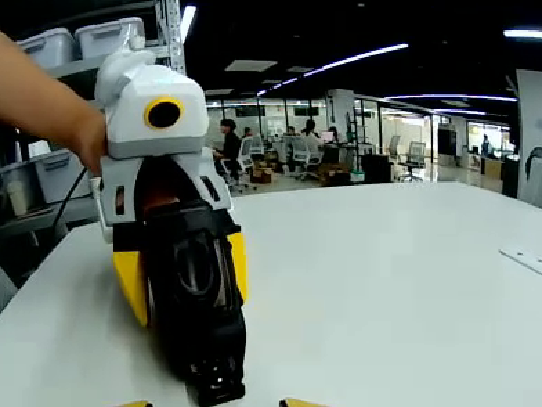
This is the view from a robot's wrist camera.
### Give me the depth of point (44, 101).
about 225 mm

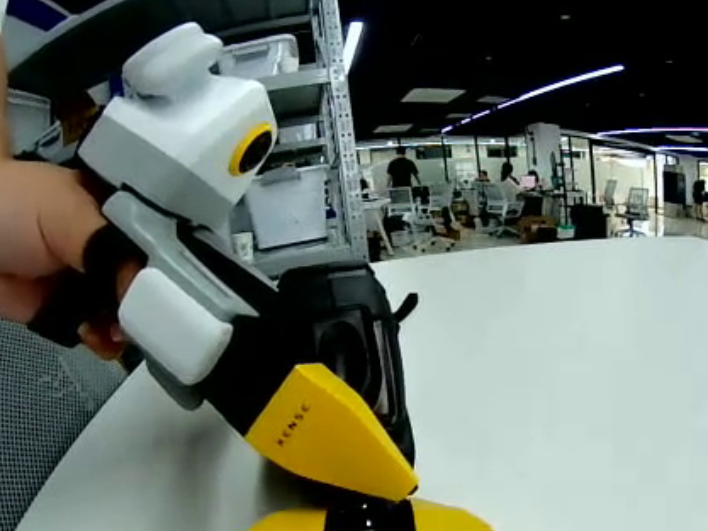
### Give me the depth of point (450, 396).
about 180 mm

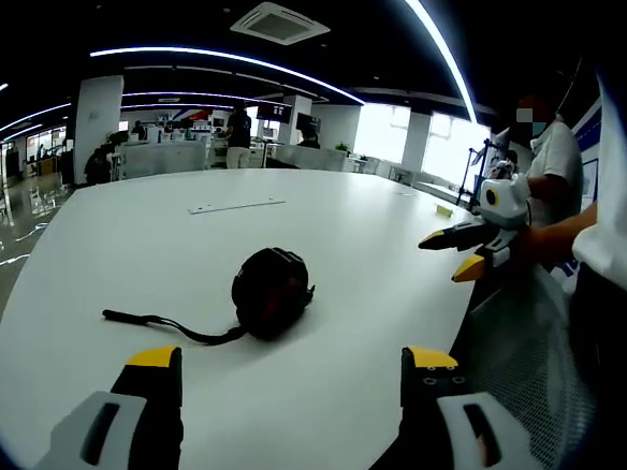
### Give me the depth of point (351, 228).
about 587 mm

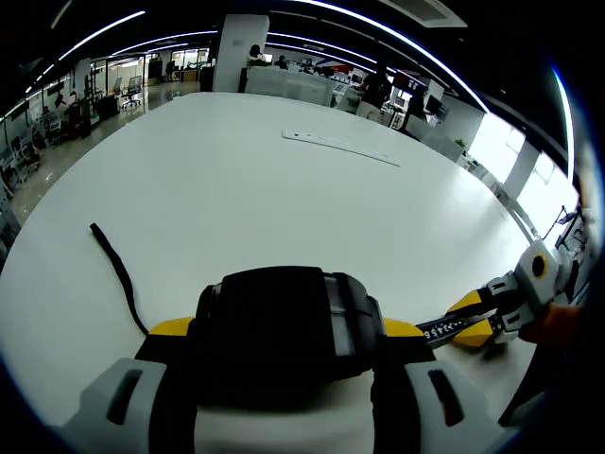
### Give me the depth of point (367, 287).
about 165 mm

